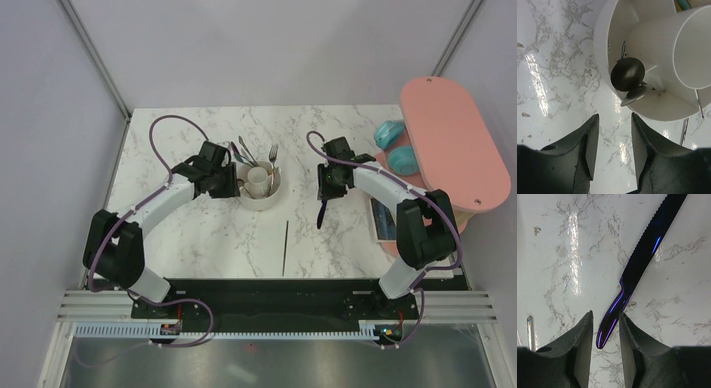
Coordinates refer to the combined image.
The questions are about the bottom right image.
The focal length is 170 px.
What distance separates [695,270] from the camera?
171 mm

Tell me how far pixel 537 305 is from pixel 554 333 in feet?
0.156

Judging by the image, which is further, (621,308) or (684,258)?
(621,308)

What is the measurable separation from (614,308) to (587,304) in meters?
0.032

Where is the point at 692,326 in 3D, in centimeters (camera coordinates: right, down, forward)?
(9.1, 4.1, 20.1)

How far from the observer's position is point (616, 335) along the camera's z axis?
0.222 meters

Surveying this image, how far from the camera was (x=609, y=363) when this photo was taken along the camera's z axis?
24.7 cm

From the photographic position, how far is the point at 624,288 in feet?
0.611

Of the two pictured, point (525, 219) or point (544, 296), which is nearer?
point (525, 219)

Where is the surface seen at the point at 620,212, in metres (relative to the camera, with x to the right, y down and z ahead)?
(0.006, -0.072, 0.156)

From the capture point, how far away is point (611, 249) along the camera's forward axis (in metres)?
0.173

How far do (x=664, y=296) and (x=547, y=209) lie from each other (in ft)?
0.490

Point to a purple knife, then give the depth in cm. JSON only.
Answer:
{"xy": [643, 265], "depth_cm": 17.3}

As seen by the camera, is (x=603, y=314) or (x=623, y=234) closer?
(x=623, y=234)

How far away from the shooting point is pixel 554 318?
0.223 metres

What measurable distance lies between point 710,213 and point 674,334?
0.134m

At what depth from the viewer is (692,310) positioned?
191 mm

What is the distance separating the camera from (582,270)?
18.7 centimetres
